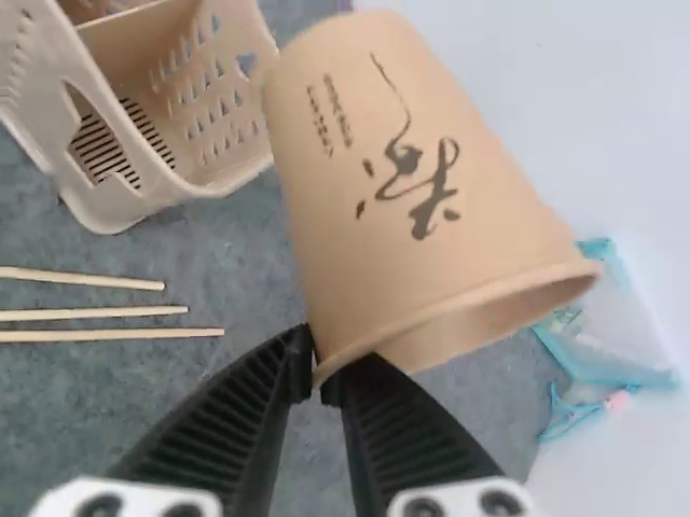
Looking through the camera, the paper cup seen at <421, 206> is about 3.9 inches away.
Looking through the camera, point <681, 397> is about 21.0 inches away.
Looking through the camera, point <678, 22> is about 14.2 inches away.
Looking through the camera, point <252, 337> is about 14.4 inches away.
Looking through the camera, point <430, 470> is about 3.3 inches away.
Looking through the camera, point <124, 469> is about 3.1 inches away.
